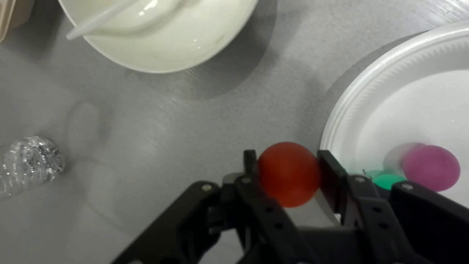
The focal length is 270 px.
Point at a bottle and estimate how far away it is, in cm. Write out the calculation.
Position in the image: (31, 165)
Edges: (17, 140), (35, 187)
Size in pixels = √((35 - 17)² + (187 - 140)²) = 50 px
Real size ≈ 6.4 cm
Distance = focal length × real size / size in pixels = 270 × 6.4 / 50 = 34.6 cm
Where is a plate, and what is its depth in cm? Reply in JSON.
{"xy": [421, 106], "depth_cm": 23.5}
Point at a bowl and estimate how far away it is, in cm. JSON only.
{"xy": [198, 40], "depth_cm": 25.0}
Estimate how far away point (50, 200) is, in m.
0.402
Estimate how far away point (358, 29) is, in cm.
23.5
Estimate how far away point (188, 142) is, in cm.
31.2
